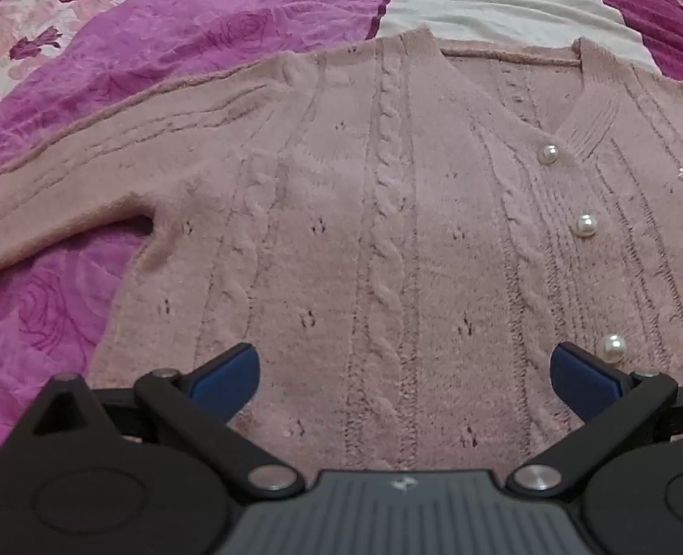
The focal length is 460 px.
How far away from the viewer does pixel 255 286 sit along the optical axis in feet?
0.70

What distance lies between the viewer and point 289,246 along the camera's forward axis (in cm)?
22.6

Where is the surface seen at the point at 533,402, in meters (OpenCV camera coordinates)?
(0.077, 0.053, 0.169)

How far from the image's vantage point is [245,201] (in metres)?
0.24

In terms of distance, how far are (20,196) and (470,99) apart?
340mm

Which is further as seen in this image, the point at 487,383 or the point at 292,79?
the point at 292,79

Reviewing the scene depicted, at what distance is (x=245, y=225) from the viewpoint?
0.767ft

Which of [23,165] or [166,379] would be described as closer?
[166,379]

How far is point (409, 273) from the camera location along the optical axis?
0.21 meters

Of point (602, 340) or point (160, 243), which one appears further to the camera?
point (160, 243)

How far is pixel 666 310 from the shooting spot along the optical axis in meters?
0.18

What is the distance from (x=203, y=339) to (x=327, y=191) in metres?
0.10

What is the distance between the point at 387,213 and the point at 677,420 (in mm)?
174

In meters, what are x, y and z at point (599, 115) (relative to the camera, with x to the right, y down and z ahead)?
(0.186, -0.116, 0.276)

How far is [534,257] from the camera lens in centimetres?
20.4

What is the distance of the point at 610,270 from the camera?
0.19 m

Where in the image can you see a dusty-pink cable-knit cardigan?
(398, 239)

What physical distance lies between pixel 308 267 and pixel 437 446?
0.10 m
